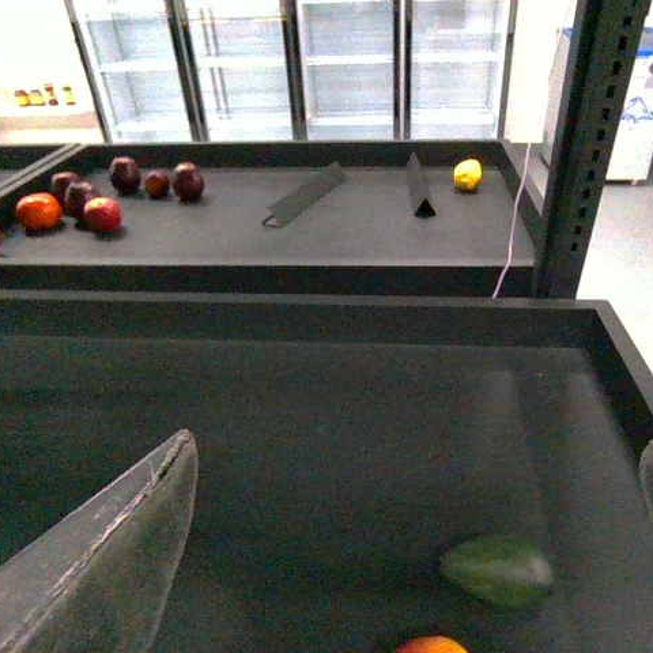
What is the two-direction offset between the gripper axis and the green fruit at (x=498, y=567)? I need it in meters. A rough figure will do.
In the tool frame, pointing the fingers straight at the green fruit at (x=498, y=567) calls for a shift of 0.10 m right and 0.33 m down.
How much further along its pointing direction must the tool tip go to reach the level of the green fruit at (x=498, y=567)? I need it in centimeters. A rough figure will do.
Measured along the approach axis, the fingertips are short of the green fruit at (x=498, y=567) by 22 cm.
